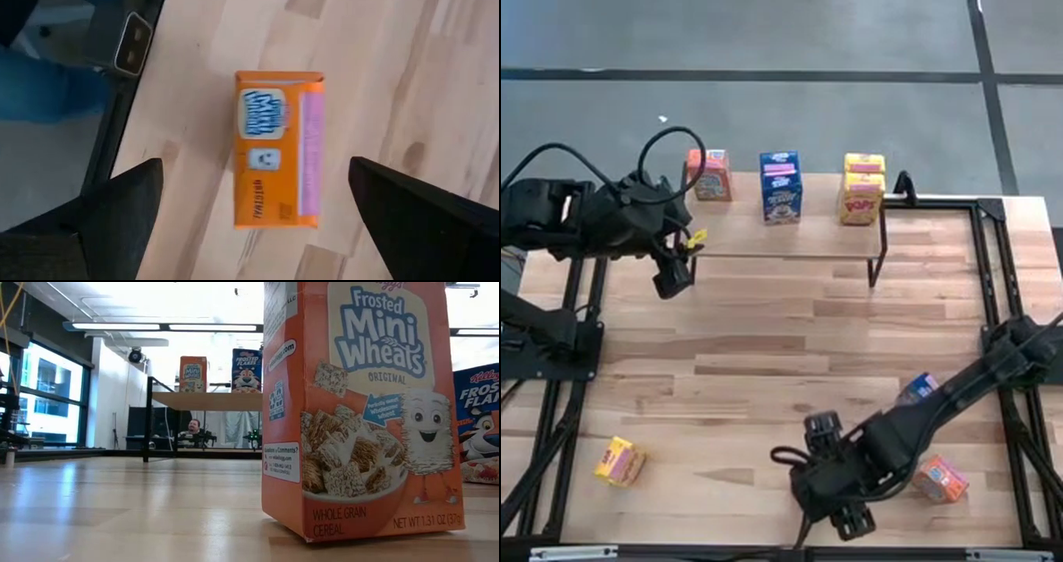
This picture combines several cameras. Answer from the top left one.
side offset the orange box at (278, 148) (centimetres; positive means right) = +0.9
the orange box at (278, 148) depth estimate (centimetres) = 12.6
